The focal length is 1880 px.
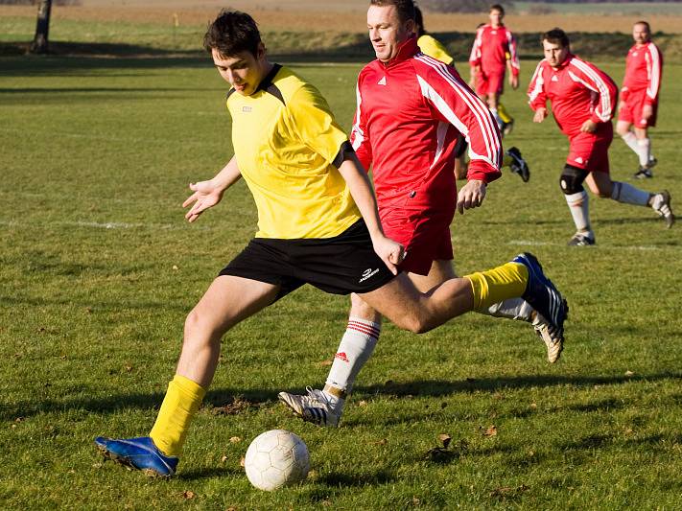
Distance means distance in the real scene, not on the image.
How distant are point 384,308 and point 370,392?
1864 millimetres

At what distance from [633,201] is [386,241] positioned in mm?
11650

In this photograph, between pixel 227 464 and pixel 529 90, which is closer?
pixel 227 464

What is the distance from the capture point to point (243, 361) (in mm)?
11078

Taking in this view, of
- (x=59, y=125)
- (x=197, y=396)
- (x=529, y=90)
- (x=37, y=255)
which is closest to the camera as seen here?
(x=197, y=396)

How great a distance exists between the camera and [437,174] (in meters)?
9.68

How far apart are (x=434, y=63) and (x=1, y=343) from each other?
3.60 meters

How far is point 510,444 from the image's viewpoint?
873 cm

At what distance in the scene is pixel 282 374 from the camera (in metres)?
10.6

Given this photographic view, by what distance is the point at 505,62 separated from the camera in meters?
36.9

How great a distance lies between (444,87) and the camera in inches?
367

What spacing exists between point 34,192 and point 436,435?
14.9 meters

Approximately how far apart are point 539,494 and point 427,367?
3.26 metres

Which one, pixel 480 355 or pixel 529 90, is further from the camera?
pixel 529 90

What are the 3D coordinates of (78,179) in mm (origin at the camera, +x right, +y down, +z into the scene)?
(-3511, -1012, 25149)

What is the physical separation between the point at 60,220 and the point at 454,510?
41.9 ft

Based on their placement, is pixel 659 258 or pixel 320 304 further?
pixel 659 258

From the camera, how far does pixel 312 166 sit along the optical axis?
7953 millimetres

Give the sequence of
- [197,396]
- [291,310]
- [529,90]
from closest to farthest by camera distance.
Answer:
[197,396], [291,310], [529,90]

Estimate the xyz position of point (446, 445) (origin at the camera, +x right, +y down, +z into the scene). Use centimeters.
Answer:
(49, 87, 866)

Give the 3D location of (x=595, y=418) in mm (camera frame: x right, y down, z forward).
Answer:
(1266, 812, 9381)

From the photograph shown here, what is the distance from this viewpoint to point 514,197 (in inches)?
926

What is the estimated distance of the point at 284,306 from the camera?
13687mm
